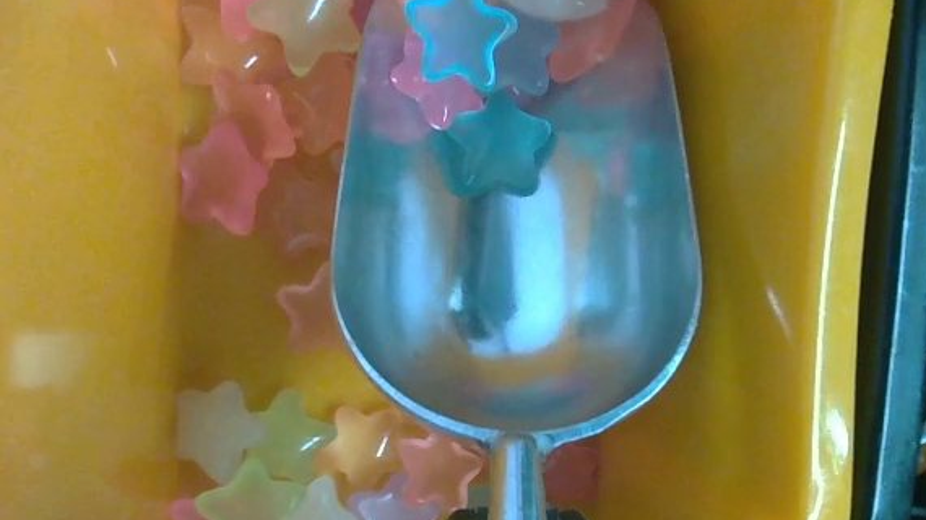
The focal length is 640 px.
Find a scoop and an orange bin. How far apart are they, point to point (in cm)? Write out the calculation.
Scoop: pixel (517, 319), depth: about 11.8 cm
Orange bin: pixel (127, 306), depth: about 11.0 cm
Offset in the image plane: about 6.8 cm
Depth offset = 11.8 - 11.0 = 0.8 cm
Straight-line distance = sqrt(offset in the image plane^2 + depth offset^2) = sqrt(6.8^2 + 0.8^2) = 6.8 cm
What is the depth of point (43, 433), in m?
0.08
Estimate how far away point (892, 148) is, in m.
0.09
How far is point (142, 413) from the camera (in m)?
0.12
